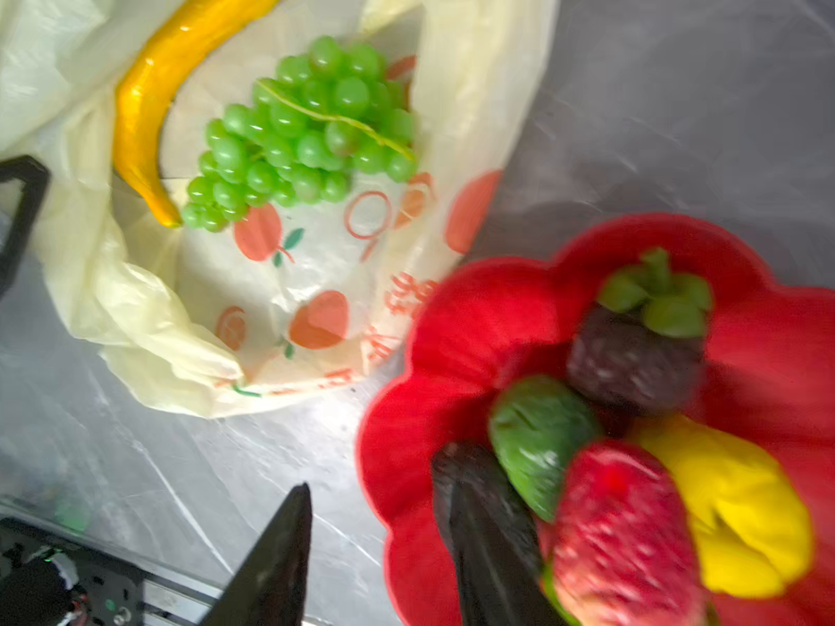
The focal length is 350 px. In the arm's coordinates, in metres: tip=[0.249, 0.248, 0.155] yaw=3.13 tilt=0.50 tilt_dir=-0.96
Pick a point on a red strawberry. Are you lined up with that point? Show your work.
Red strawberry: pixel (624, 555)
Where the gripper would land: (433, 386)
Offset right in the picture ≈ 0.077 m
Offset up in the picture ≈ -0.034 m
Picture right, in the arm's axes = (cos(yaw), sin(yaw)) = (cos(3.13), sin(3.13)) = (-1.000, 0.012)
Picture up, in the arm's axes = (-sin(yaw), cos(yaw)) = (-0.012, -1.000)
Move = offset right × picture right + offset up × picture up = 0.077 × (-1.000, 0.012) + (-0.034) × (-0.012, -1.000) = (-0.077, 0.035) m
New position = tip + move = (0.249, 0.248) + (-0.077, 0.035) = (0.172, 0.283) m
Distance to move = √((-0.077)² + 0.035²) = 0.085 m
Lined up (within 0.02 m)? 0.085 ≥ 0.02, so no
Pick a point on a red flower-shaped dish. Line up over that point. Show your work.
Red flower-shaped dish: pixel (503, 314)
Where the gripper would land: (433, 386)
Offset right in the picture ≈ 0.038 m
Offset up in the picture ≈ 0.040 m
Picture right, in the arm's axes = (cos(yaw), sin(yaw)) = (cos(3.13), sin(3.13)) = (-1.000, 0.012)
Picture up, in the arm's axes = (-sin(yaw), cos(yaw)) = (-0.012, -1.000)
Move = offset right × picture right + offset up × picture up = 0.038 × (-1.000, 0.012) + 0.040 × (-0.012, -1.000) = (-0.038, -0.040) m
New position = tip + move = (0.249, 0.248) + (-0.038, -0.040) = (0.211, 0.208) m
Distance to move = √((-0.038)² + (-0.040)²) = 0.055 m
Lined up before the move (within 0.02 m)? 0.055 ≥ 0.02, so no
